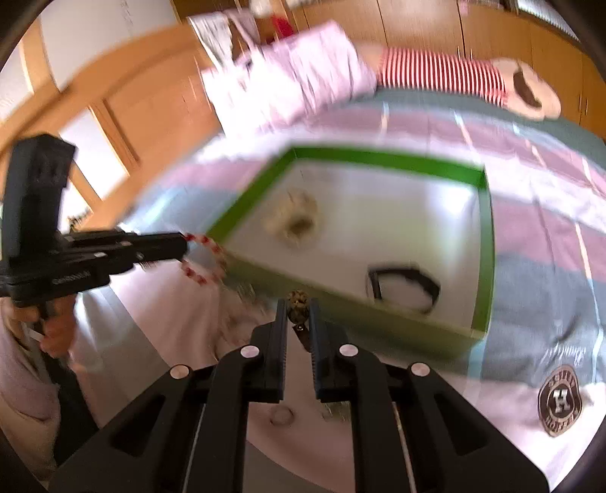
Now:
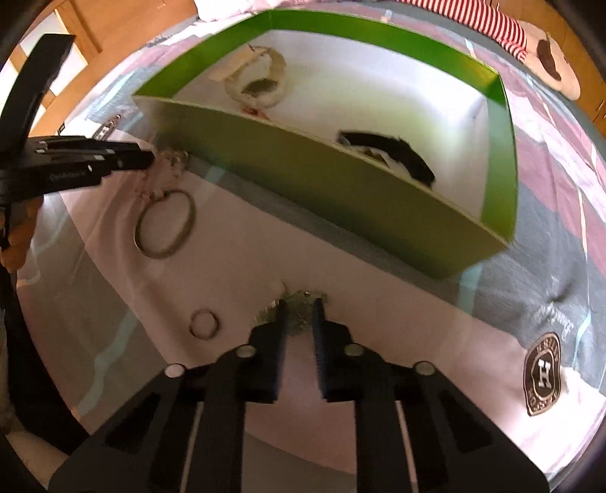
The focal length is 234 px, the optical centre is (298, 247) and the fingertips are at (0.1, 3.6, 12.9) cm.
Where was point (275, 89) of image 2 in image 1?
[313, 229]
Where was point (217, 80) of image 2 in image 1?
[267, 227]
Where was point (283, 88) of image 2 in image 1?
[318, 227]
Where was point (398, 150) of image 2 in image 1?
[411, 273]
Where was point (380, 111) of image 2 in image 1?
[395, 235]
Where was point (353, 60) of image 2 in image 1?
[368, 185]
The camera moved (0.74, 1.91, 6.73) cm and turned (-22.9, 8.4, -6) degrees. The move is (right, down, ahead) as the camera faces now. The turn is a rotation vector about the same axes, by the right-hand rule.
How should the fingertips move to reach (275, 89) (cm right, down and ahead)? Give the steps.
Match in image 1: (313, 229)
Lens distortion: too large to triangulate
Estimated depth ~ 18.1 cm
Right of the camera ~ -2.1 cm
Down from the camera ~ -14.7 cm
From the fingertips = (right, down, depth) - fingertips = (-2.1, -14.7, 18.1) - (0.1, 3.6, 12.9) = (-2.2, -18.3, 5.2) cm
Would closing now pinch that exact spot? no
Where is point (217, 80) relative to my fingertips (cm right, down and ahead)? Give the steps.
Match in image 1: (267, 227)
Lens distortion: too large to triangulate
Estimated depth ~ 14.1 cm
Right of the camera ~ -6.4 cm
Down from the camera ~ -13.1 cm
From the fingertips = (right, down, depth) - fingertips = (-6.4, -13.1, 14.1) - (0.1, 3.6, 12.9) = (-6.5, -16.7, 1.2) cm
Would closing now pinch that exact spot? no
